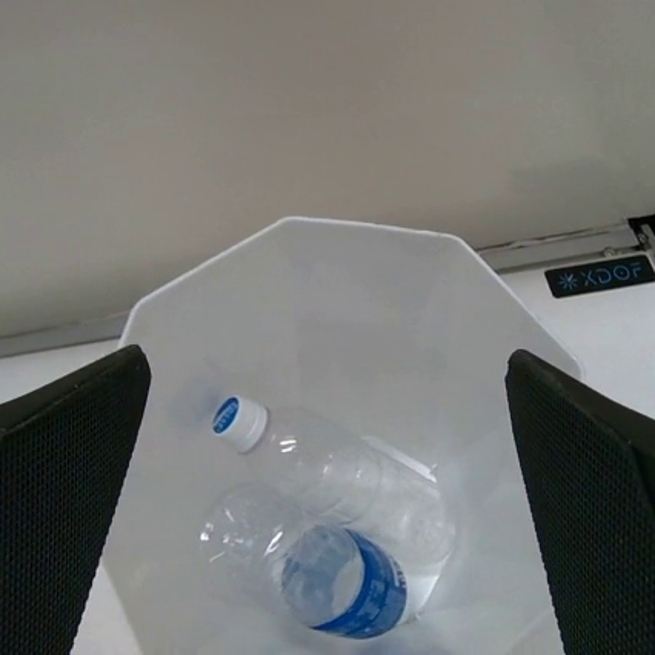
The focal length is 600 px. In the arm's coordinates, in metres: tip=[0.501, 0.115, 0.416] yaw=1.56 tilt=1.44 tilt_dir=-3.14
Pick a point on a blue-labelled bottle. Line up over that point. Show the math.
Blue-labelled bottle: at (339, 581)
Where the gripper would land: (374, 554)
Gap right in the picture ≈ -0.023 m
Gap up in the picture ≈ -0.018 m
Picture right, in the arm's axes = (cos(yaw), sin(yaw)) = (cos(1.56), sin(1.56)) = (0.011, 1.000)
Picture up, in the arm's axes = (-sin(yaw), cos(yaw)) = (-1.000, 0.011)
Move = gap right × picture right + gap up × picture up = -0.023 × (0.011, 1.000) + (-0.018) × (-1.000, 0.011) = (0.018, -0.023) m
New position = tip + move = (0.501, 0.115) + (0.018, -0.023) = (0.519, 0.092) m
Length of the move = √(0.018² + (-0.023)²) = 0.029 m
Lined up to begin with (within 0.02 m)? 0.029 ≥ 0.02, so no
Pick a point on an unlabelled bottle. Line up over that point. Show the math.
Unlabelled bottle: at (320, 458)
Where the gripper would land: (374, 554)
Gap right in the picture ≈ -0.034 m
Gap up in the picture ≈ 0.052 m
Picture right, in the arm's axes = (cos(yaw), sin(yaw)) = (cos(1.56), sin(1.56)) = (0.011, 1.000)
Picture up, in the arm's axes = (-sin(yaw), cos(yaw)) = (-1.000, 0.011)
Move = gap right × picture right + gap up × picture up = -0.034 × (0.011, 1.000) + 0.052 × (-1.000, 0.011) = (-0.052, -0.033) m
New position = tip + move = (0.501, 0.115) + (-0.052, -0.033) = (0.449, 0.082) m
Length of the move = √((-0.052)² + (-0.033)²) = 0.062 m
Lined up to begin with (within 0.02 m)? 0.062 ≥ 0.02, so no
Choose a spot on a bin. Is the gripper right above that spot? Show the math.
Bin: at (320, 279)
Where the gripper would land: (374, 554)
Gap right in the picture ≈ -0.023 m
Gap up in the picture ≈ 0.120 m
Picture right, in the arm's axes = (cos(yaw), sin(yaw)) = (cos(1.56), sin(1.56)) = (0.011, 1.000)
Picture up, in the arm's axes = (-sin(yaw), cos(yaw)) = (-1.000, 0.011)
Move = gap right × picture right + gap up × picture up = -0.023 × (0.011, 1.000) + 0.120 × (-1.000, 0.011) = (-0.120, -0.022) m
New position = tip + move = (0.501, 0.115) + (-0.120, -0.022) = (0.381, 0.093) m
Length of the move = √((-0.120)² + (-0.022)²) = 0.122 m
Lined up (within 0.02 m)? 0.122 ≥ 0.02, so no
